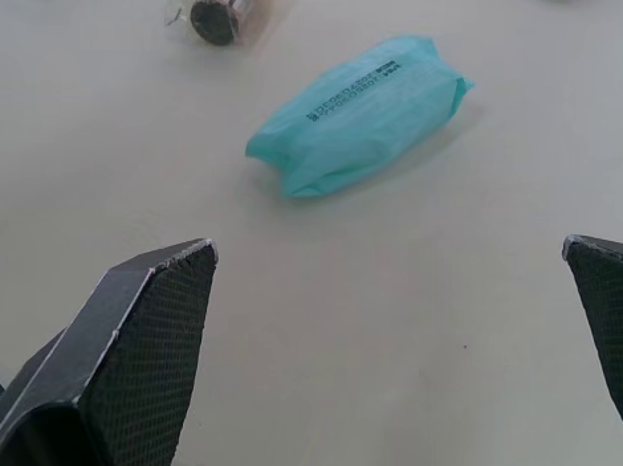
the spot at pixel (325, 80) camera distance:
0.219 m
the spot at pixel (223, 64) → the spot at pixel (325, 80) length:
0.082 m
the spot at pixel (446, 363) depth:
0.156 m
